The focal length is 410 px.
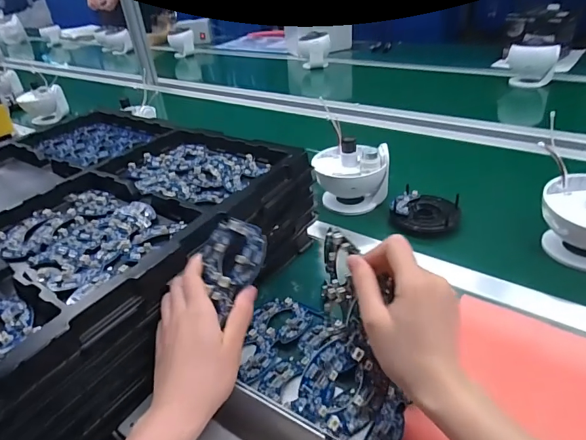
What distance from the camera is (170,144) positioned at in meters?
0.652

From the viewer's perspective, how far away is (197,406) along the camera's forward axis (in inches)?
12.20

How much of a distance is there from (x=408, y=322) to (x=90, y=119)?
2.409ft

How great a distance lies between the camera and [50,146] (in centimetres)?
69.1

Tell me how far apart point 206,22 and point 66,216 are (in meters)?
1.843

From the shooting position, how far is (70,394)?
345mm

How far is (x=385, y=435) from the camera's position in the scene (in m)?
0.343

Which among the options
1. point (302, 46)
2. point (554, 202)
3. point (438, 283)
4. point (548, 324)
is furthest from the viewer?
point (302, 46)

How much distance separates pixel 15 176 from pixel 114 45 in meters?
1.684

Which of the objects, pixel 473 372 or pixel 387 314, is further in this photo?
pixel 473 372

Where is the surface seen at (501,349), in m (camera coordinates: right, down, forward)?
(0.225, 0.139, 0.443)

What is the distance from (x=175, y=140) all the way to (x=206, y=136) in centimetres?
5.8

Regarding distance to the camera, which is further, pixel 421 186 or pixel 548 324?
pixel 421 186

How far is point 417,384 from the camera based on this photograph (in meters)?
0.288

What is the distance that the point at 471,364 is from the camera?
17.64 inches

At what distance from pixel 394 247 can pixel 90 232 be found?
346 mm

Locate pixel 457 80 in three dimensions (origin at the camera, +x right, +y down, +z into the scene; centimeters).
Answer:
(55.6, -47.0, 138.4)

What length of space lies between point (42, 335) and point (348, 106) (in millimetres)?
989

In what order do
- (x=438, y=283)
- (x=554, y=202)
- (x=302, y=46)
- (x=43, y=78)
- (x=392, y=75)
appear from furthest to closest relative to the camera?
(x=392, y=75) → (x=302, y=46) → (x=43, y=78) → (x=554, y=202) → (x=438, y=283)

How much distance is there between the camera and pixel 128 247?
437 mm

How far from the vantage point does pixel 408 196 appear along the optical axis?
2.129ft

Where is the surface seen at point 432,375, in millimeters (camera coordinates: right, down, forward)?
(97, 108, 286)

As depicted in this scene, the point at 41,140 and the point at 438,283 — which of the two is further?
the point at 41,140
